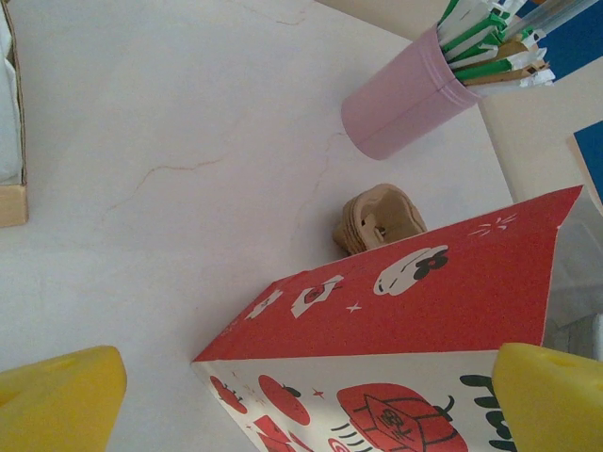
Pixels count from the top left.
### How far is the pink cup from the tool's pointing line, up or down, in the wrist camera image?
25 mm up

### How far does the arm still need to advance before the fingertips are even with the pink cup?
375 mm

### What left-right shift would put the TCP in line with the pink cup?
125 mm right

